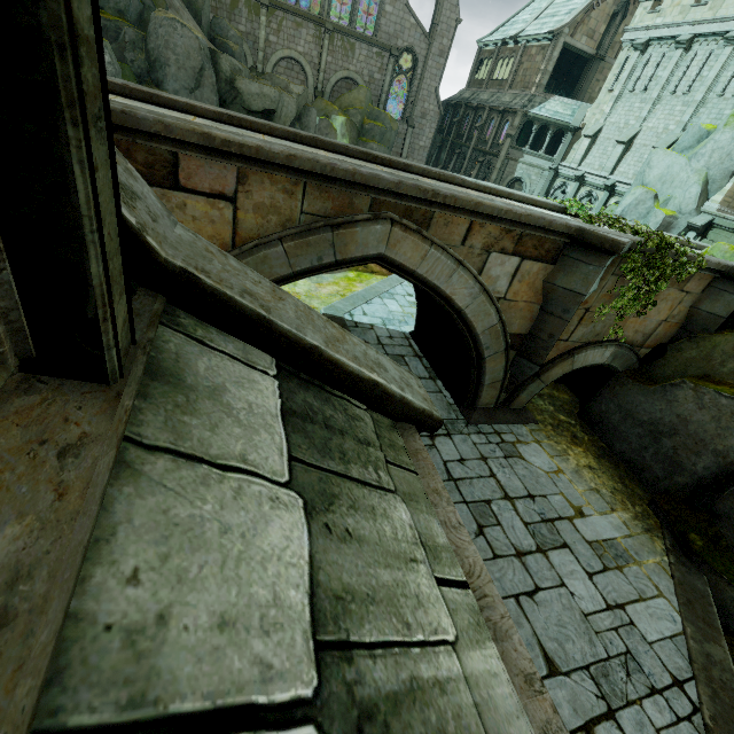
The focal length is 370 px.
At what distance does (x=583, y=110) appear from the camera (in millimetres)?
30484

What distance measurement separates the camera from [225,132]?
496 cm

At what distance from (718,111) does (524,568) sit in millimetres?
30490

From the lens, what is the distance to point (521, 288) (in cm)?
781

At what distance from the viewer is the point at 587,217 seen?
10766 millimetres

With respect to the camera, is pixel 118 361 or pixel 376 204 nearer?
pixel 118 361

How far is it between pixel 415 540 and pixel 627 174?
34287 mm

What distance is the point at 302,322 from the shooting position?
227 cm

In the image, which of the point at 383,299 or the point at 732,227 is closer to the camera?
the point at 383,299

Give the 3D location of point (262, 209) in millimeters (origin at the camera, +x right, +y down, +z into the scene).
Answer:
(-1585, -2382, 5543)

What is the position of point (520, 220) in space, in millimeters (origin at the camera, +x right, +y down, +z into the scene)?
(2780, -2655, 6664)

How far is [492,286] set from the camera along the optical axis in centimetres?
757

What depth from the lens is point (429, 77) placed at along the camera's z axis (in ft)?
109

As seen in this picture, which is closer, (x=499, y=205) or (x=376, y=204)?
(x=376, y=204)

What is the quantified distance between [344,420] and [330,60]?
38433 mm

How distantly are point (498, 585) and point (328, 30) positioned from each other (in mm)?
38176

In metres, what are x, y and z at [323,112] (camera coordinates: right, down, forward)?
(-3.51, -20.71, 29.92)

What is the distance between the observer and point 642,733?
4941 millimetres

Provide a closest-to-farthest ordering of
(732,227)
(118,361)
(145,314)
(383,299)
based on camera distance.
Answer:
(118,361), (145,314), (383,299), (732,227)

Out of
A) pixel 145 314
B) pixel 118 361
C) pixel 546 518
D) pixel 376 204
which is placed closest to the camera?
pixel 118 361

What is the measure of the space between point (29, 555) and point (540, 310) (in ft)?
29.6

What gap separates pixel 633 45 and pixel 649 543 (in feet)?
116

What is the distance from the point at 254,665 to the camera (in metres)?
0.94
